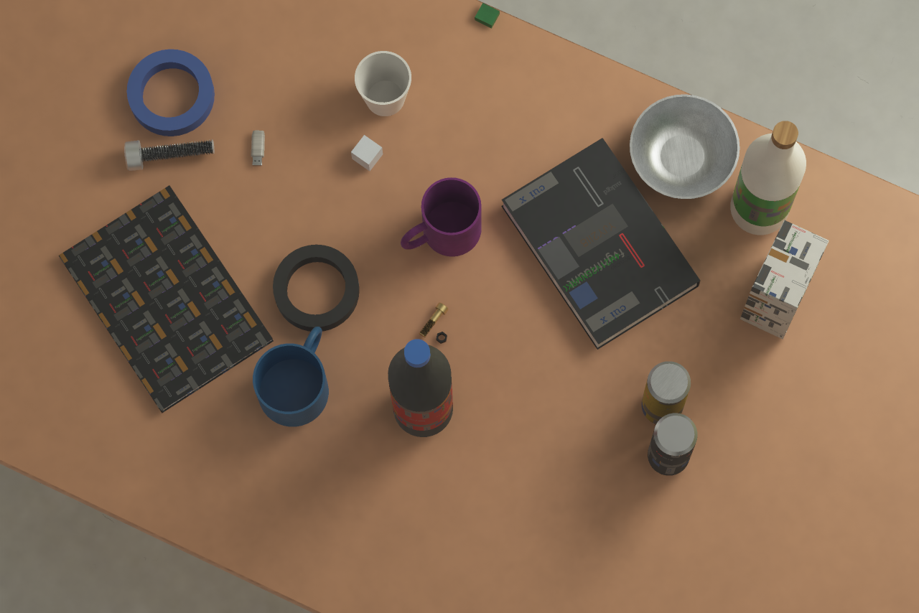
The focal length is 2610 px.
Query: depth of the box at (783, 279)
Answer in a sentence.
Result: The depth is 317 cm.
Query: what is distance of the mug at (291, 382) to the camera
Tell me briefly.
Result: 331 cm from the camera.
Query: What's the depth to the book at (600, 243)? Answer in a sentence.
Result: The depth is 332 cm.
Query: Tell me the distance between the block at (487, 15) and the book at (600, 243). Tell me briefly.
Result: Around 35 cm, point to point.
